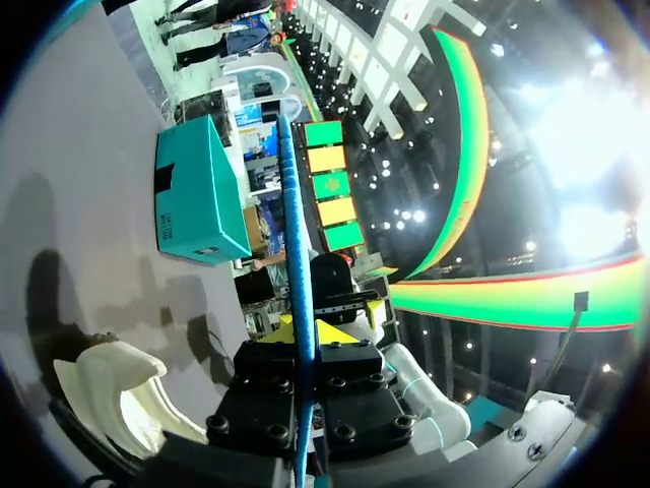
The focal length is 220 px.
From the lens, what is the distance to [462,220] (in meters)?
3.723

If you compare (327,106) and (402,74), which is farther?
(327,106)

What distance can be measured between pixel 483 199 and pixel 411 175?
2.151 metres

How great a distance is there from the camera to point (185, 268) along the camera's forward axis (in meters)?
0.446

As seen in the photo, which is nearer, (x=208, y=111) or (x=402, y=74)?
(x=208, y=111)

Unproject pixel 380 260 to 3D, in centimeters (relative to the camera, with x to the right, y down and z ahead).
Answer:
(212.7, 59.1, 709.0)

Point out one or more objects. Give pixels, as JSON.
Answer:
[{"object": "shoe", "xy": [123, 391]}, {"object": "insole", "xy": [295, 255]}]

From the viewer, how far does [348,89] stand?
20.314 ft

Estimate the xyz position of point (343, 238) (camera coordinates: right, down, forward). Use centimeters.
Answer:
(89.1, -17.0, 733.4)

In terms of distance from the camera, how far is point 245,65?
4121mm

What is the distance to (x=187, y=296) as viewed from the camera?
41.8 cm

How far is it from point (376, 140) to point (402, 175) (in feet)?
5.101

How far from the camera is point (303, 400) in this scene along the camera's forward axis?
2.89 inches

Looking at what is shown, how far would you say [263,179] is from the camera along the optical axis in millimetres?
6939

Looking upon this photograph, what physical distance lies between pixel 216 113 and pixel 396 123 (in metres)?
4.612

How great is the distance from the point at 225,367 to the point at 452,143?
16.509ft

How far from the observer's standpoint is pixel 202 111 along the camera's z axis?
2032 mm

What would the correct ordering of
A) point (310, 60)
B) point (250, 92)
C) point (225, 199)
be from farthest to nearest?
point (310, 60), point (250, 92), point (225, 199)
